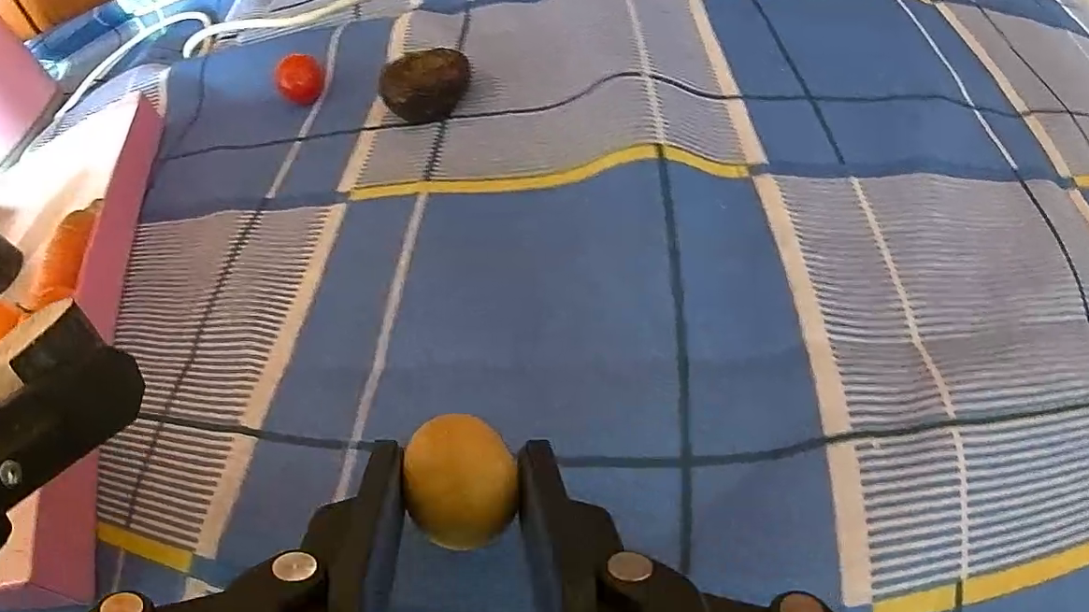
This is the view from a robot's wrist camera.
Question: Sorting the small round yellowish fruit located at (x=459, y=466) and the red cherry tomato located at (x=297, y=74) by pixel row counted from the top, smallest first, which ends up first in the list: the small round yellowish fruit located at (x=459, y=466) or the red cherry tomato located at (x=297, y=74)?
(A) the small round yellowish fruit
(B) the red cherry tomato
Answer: (B)

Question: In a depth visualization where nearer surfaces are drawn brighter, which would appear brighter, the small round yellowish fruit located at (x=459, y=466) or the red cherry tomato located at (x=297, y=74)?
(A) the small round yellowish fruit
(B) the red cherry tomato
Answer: (A)

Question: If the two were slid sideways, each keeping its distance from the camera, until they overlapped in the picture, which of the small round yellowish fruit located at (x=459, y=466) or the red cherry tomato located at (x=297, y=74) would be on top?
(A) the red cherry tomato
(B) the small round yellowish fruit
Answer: (B)

